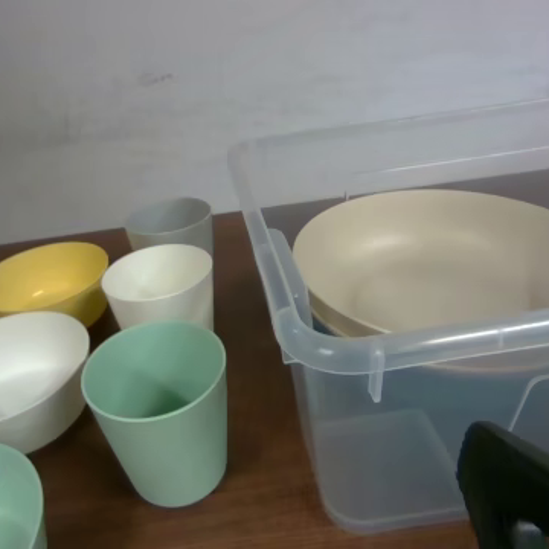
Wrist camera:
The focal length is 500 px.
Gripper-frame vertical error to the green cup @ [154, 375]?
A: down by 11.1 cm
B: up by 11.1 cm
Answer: A
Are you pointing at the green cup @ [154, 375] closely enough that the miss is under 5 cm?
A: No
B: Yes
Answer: A
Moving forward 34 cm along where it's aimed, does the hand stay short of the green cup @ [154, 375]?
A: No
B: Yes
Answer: A
